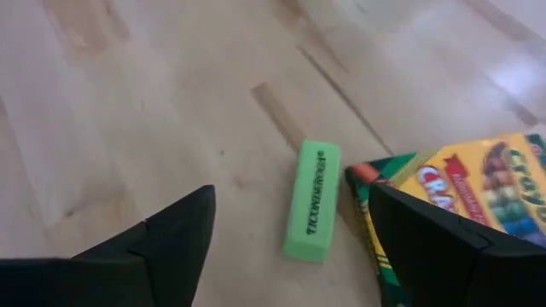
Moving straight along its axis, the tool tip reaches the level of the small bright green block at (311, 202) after 23 mm.
